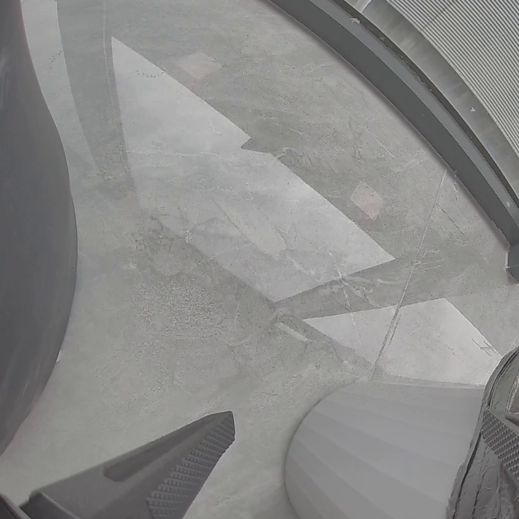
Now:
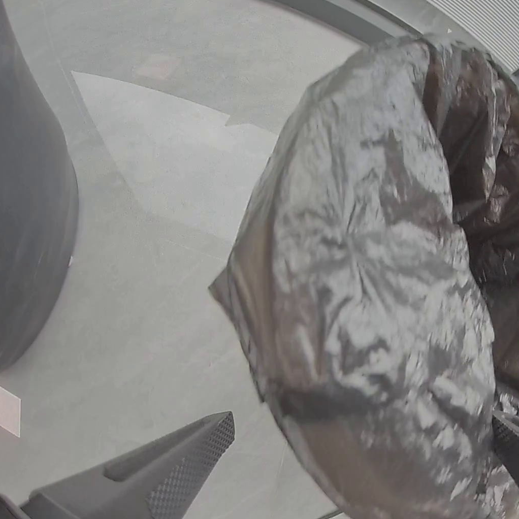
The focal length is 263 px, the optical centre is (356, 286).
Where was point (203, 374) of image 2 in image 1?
[209, 511]
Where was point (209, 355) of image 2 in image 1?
[218, 494]
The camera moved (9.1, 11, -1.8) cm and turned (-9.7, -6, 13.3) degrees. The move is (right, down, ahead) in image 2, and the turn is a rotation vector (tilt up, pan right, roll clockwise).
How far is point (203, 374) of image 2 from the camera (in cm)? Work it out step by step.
In image 1: (209, 511)
Lens distortion: too large to triangulate
Depth by eye ≈ 24.5 cm
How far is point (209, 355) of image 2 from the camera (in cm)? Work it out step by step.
In image 1: (218, 494)
Lens distortion: too large to triangulate
Depth by eye ≈ 25.0 cm
